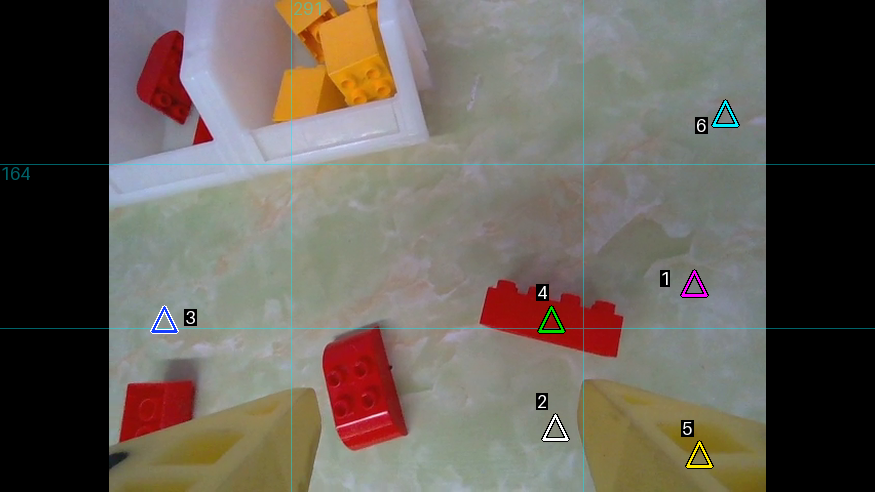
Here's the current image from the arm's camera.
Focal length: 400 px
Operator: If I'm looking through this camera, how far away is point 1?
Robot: around 8.0 in
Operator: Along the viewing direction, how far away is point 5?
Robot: around 2.3 in
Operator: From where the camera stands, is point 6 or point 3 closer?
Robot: point 6
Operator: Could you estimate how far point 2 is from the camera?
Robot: around 8.0 in
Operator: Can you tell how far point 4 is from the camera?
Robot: around 7.4 in
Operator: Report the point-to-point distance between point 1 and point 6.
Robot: around 3.9 in
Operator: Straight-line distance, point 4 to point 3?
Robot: around 10.6 in
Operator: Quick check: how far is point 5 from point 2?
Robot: around 6.2 in
